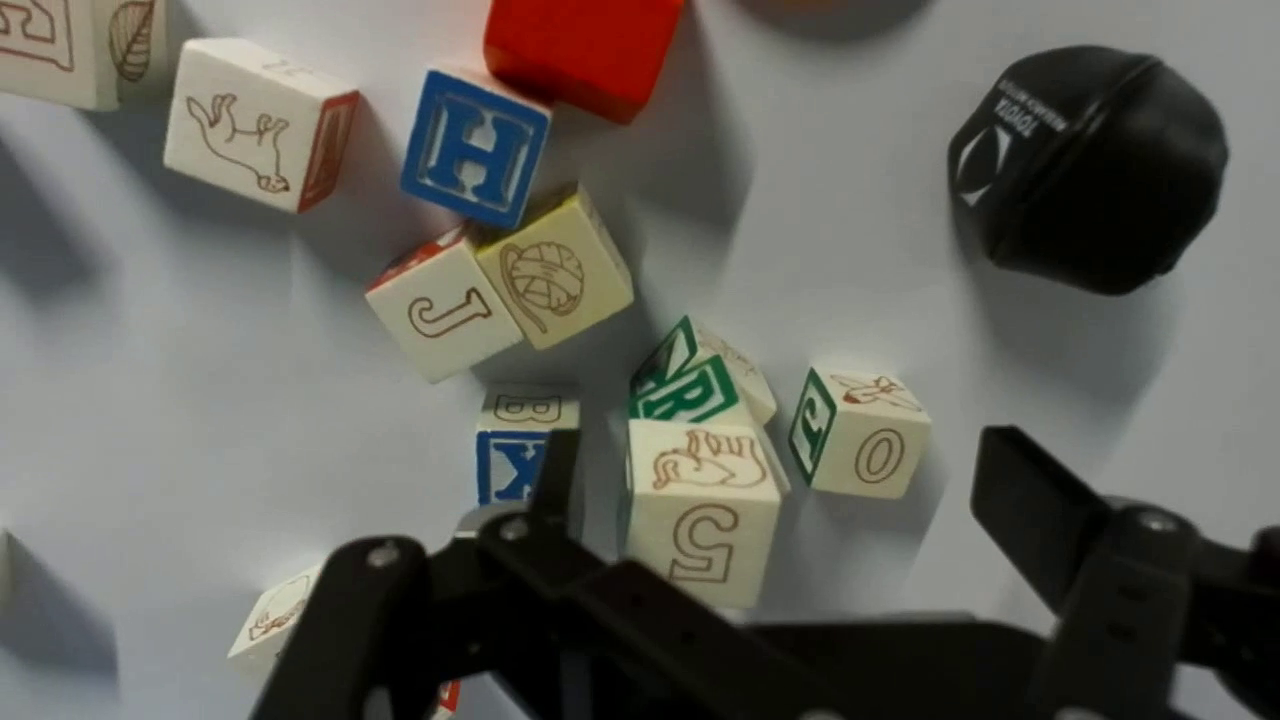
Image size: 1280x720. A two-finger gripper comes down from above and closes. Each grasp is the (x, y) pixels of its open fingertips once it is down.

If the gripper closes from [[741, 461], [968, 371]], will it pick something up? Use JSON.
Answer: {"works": false, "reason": "blocked"}

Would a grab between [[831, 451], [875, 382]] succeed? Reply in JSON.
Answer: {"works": false, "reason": "too_narrow"}

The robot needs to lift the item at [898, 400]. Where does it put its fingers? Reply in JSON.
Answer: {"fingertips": [[824, 507], [865, 313]]}

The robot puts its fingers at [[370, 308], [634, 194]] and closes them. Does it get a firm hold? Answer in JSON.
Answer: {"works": true}

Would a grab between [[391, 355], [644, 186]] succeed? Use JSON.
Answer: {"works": true}

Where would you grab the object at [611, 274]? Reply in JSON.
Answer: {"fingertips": [[360, 276], [613, 172]]}

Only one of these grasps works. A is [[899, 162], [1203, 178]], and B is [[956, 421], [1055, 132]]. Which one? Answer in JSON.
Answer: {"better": "A", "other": "finger_hits_object"}

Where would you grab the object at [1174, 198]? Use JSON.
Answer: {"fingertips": [[988, 296], [1138, 4]]}

